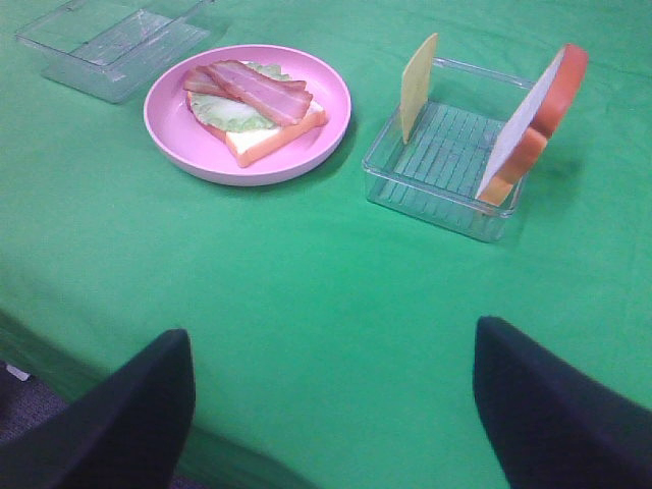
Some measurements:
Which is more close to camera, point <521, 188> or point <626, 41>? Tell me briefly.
Point <521, 188> is closer to the camera.

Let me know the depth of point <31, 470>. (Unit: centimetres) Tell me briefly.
6.6 cm.

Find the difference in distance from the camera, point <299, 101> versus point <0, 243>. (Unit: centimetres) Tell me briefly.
7.7 cm behind.

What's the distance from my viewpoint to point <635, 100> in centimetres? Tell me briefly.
That's 57.6 cm.

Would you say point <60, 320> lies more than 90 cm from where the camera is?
no

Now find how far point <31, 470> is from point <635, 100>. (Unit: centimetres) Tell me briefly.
I'd say 66.2 cm.

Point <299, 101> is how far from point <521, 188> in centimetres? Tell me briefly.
22.2 cm or so.

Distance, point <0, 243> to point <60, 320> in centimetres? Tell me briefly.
Roughly 9.7 cm.

